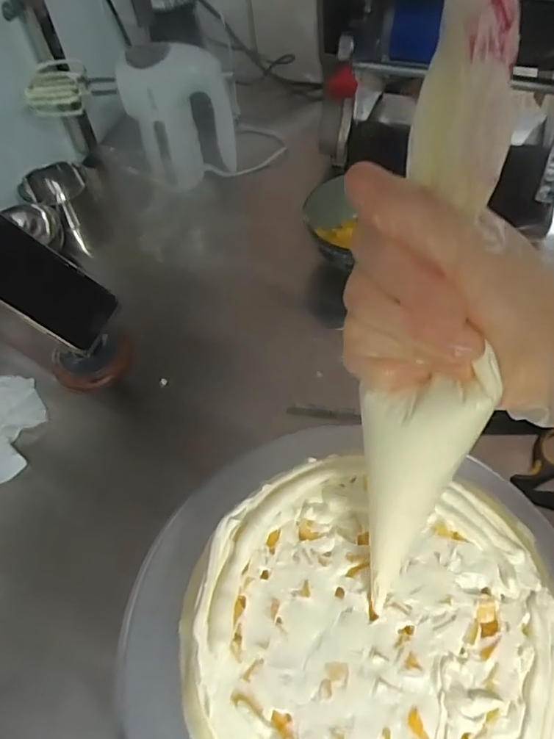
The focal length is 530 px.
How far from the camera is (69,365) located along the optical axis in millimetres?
597

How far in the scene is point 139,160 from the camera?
2.415ft

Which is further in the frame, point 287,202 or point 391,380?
point 287,202

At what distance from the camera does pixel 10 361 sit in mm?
771

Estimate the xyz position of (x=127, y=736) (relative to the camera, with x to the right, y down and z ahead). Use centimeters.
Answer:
(-8.6, 21.2, 30.3)

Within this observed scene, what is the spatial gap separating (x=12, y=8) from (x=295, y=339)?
688mm

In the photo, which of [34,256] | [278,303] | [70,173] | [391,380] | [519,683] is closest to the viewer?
[391,380]

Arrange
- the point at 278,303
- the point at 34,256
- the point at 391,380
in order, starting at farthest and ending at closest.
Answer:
the point at 278,303 → the point at 34,256 → the point at 391,380

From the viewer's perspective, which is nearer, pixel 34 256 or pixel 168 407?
pixel 34 256

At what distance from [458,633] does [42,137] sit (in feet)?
2.732

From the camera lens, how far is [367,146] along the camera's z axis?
2.469 ft

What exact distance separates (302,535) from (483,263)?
171 mm

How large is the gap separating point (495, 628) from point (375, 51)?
0.751m

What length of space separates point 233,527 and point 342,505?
0.062 meters

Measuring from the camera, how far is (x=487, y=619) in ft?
0.841

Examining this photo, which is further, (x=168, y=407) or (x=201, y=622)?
(x=168, y=407)

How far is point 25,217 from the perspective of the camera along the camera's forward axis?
2.235 feet

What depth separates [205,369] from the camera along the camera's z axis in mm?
1075

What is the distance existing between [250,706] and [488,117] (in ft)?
0.859

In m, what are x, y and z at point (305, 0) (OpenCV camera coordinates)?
(0.047, -0.617, 0.877)

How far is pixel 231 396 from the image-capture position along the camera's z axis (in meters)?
1.122

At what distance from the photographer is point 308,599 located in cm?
26.4

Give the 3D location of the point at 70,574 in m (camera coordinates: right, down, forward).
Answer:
(-0.346, 0.342, 0.879)
